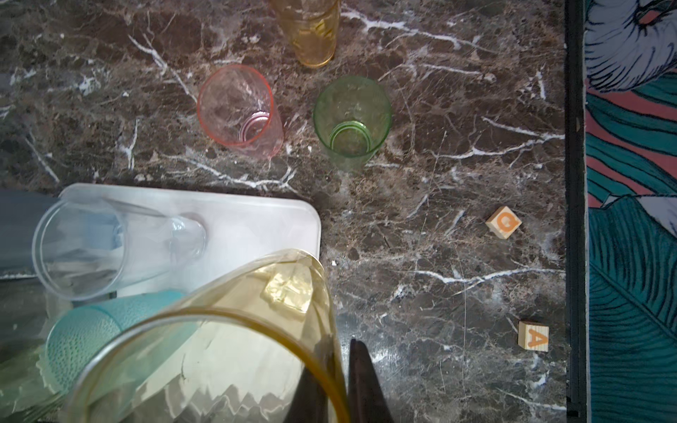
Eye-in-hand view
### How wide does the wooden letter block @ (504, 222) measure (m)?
0.035

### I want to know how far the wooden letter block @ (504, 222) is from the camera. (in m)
0.315

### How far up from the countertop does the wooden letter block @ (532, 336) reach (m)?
0.015

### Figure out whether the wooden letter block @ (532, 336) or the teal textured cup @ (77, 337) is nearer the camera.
teal textured cup

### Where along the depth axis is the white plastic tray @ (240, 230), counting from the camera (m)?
0.336

